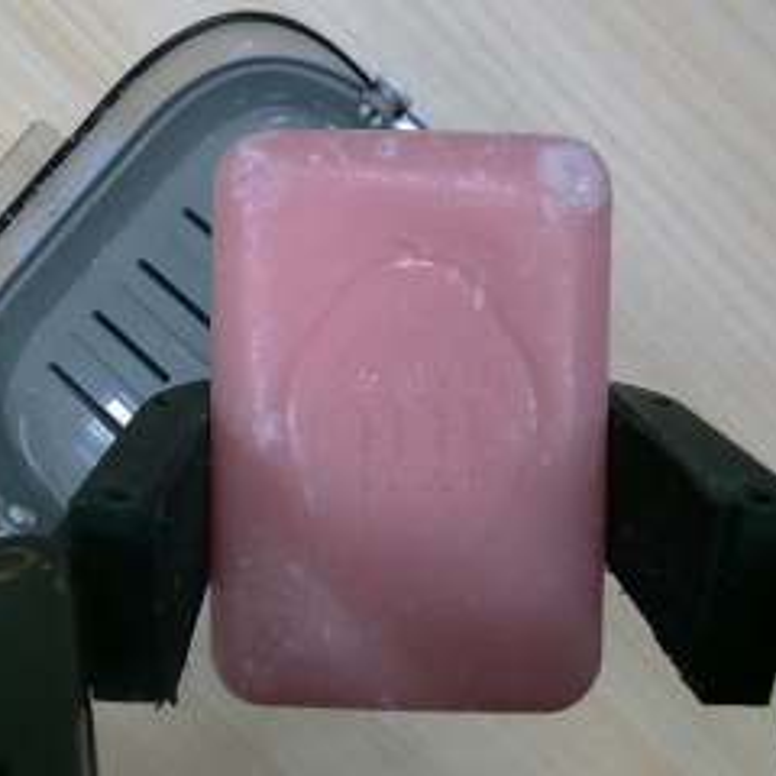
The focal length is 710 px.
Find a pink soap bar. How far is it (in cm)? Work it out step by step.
Pixel: (412, 383)
Edges: (404, 705), (413, 133)
Size in the image = sqrt((413 - 404)**2 + (705 - 133)**2) = 572 px
Actual size ~ 7.3 cm
Distance = focal length * actual size / size in the image = 710 * 7.3 / 572 = 9.1 cm
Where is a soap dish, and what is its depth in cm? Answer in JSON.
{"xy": [63, 324], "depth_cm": 17.0}
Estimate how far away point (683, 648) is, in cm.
7.7
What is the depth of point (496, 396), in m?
0.087
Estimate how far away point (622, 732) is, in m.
0.215
